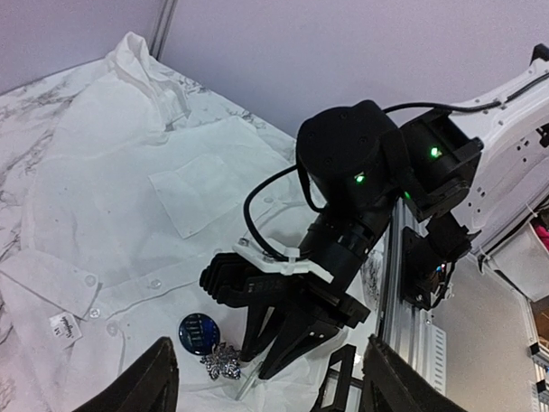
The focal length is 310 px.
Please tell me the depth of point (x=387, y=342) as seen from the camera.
Approximately 399 mm.
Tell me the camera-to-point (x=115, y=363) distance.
It's 227 mm away.
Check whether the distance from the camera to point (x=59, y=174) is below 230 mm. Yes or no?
No.
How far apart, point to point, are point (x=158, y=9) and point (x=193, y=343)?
I get 741 mm.
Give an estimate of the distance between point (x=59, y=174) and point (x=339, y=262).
Roughly 351 mm.
